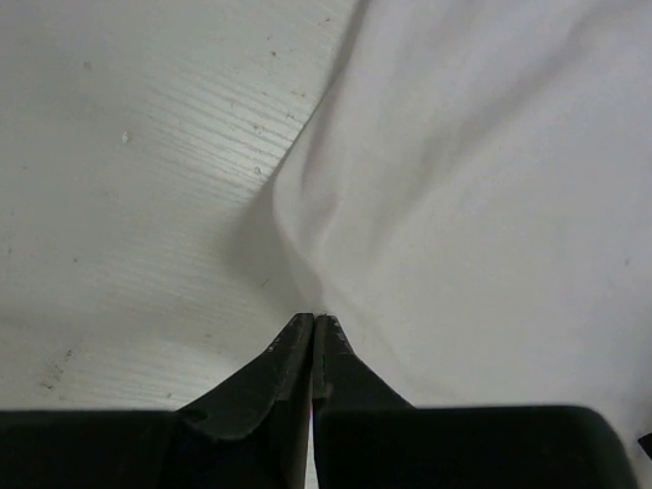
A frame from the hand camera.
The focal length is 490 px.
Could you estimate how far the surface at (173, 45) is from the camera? 17.6 cm
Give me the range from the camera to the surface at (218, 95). 18.5 cm
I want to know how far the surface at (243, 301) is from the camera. 19.8 cm
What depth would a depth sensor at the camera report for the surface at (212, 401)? 8.1 cm
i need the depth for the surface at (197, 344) 19.1 cm
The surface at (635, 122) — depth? 30.6 cm
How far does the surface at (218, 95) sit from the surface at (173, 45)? 2.2 cm
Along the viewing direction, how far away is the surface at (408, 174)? 22.9 cm
